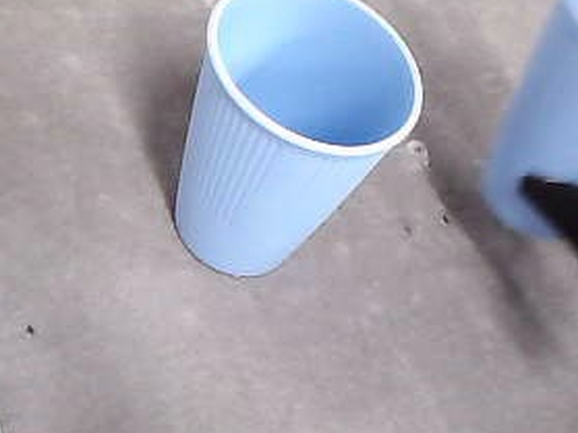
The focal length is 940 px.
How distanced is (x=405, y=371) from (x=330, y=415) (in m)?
0.046

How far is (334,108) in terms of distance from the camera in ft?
1.333

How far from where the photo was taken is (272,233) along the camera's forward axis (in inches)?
14.91

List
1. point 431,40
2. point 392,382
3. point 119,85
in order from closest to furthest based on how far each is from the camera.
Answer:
point 392,382 → point 119,85 → point 431,40

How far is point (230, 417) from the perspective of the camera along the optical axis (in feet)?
1.230

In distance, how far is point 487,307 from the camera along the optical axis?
0.455m

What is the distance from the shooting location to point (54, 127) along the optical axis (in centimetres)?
42.9

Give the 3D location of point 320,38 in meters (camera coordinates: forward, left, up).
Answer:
(0.392, -0.013, 0.072)

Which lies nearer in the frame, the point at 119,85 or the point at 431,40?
the point at 119,85

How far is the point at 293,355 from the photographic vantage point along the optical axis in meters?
0.402

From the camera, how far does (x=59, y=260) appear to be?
39.0cm

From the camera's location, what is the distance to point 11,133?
420mm

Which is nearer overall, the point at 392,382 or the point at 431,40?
the point at 392,382

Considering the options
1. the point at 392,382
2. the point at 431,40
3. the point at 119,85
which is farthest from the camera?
the point at 431,40

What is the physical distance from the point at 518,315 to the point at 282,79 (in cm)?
16.6

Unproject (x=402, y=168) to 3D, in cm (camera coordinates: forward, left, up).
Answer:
(49.0, -5.9, 2.4)

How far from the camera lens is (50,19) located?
466mm

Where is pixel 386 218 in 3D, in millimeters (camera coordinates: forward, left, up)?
(467, -48, -1)

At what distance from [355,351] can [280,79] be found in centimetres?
12.2

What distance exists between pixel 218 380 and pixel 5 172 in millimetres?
127

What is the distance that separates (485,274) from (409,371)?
0.078 meters

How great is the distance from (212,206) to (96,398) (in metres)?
0.088
